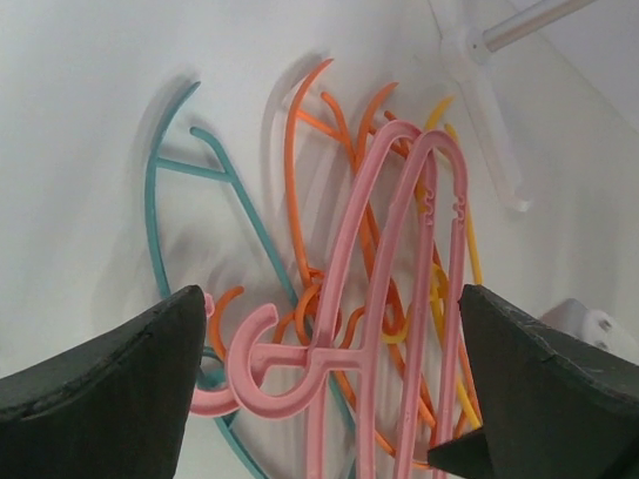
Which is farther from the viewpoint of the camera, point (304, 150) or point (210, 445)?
point (304, 150)

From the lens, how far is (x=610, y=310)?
68.2 centimetres

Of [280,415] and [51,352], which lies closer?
[51,352]

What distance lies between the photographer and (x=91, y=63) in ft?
1.123

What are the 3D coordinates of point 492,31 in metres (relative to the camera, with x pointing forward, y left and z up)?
(0.515, -0.181, 0.217)

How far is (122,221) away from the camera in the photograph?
1.117 feet

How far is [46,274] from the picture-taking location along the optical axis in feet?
1.024

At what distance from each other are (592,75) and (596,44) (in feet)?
0.212

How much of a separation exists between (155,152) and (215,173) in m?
0.045

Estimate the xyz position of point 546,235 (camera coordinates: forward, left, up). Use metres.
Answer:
(0.620, -0.285, 0.005)

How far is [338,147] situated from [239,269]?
5.83 inches

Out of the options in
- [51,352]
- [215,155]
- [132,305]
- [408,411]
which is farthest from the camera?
[408,411]

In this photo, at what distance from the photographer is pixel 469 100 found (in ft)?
1.835

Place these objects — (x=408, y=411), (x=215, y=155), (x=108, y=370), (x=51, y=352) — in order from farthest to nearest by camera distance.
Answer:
1. (x=408, y=411)
2. (x=215, y=155)
3. (x=51, y=352)
4. (x=108, y=370)

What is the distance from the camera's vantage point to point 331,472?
405 mm

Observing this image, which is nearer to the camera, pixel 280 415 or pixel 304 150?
pixel 280 415

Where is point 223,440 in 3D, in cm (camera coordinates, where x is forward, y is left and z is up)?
(36.0, 6.7, -14.2)

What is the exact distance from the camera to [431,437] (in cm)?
45.7

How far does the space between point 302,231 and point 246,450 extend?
171 millimetres

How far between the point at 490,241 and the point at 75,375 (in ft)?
1.718

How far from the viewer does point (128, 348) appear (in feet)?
0.322

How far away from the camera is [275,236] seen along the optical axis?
1.326 feet

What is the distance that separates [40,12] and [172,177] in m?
0.132
